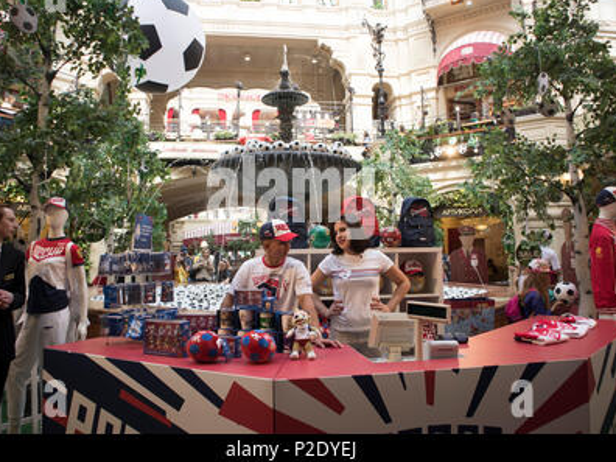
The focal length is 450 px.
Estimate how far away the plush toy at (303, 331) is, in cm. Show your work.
Opposite edges: (298, 309), (297, 359)
Actual span ≈ 24.2 cm
Span in the image = √((298 − 297)² + (359 − 309)²) = 50 px
Depth = focal length × actual span / span in the image = 450 × 24.2 / 50 = 217.8 cm
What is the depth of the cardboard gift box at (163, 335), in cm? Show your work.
Opposite edges: (143, 335), (191, 335)
Actual span ≈ 23.7 cm
Span in the image = 191 − 143 = 48 px
Depth = focal length × actual span / span in the image = 450 × 23.7 / 48 = 222.2 cm
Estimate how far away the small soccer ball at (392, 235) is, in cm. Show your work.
Opposite edges: (380, 237), (401, 237)
Actual span ≈ 23.5 cm
Span in the image = 401 − 380 = 21 px
Depth = focal length × actual span / span in the image = 450 × 23.5 / 21 = 503.6 cm
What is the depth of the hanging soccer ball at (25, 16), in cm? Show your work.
Opposite edges: (24, 4), (24, 32)
Actual span ≈ 23.6 cm
Span in the image = 32 − 4 = 28 px
Depth = focal length × actual span / span in the image = 450 × 23.6 / 28 = 379.3 cm
